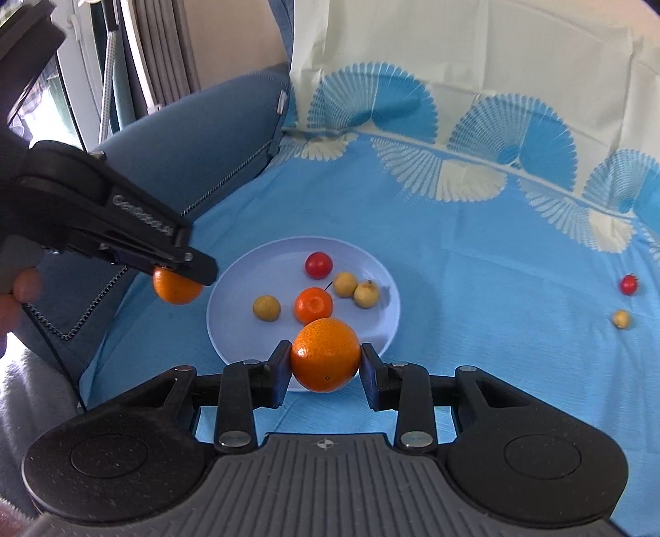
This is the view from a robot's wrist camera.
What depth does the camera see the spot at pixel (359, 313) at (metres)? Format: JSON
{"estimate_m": 0.313}
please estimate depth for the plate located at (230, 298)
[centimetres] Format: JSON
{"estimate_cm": 32.2}
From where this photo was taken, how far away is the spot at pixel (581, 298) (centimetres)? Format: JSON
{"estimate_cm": 30.1}
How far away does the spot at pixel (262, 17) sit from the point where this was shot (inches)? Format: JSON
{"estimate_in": 24.3}
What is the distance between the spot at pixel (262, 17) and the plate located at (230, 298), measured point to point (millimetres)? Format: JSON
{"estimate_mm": 799}
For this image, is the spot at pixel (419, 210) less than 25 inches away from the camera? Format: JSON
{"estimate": true}
